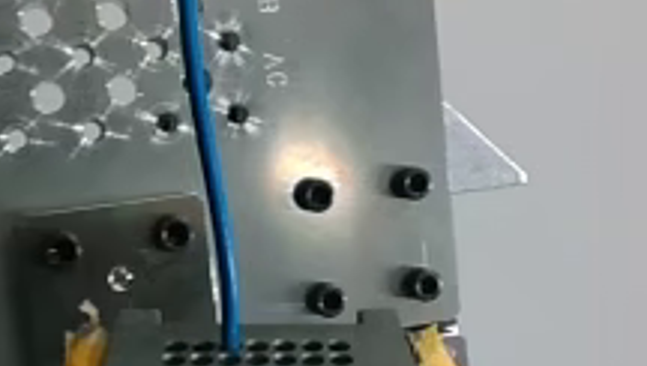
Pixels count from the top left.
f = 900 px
The spot at pixel <238, 76> lies at roughly 25 cm from the camera.
The scene depth at the spot at pixel <166, 235> is 24 cm.
The spot at pixel <342, 193> sits 26 cm from the camera.
The camera is separated from the spot at pixel <465, 28> by 31 cm.
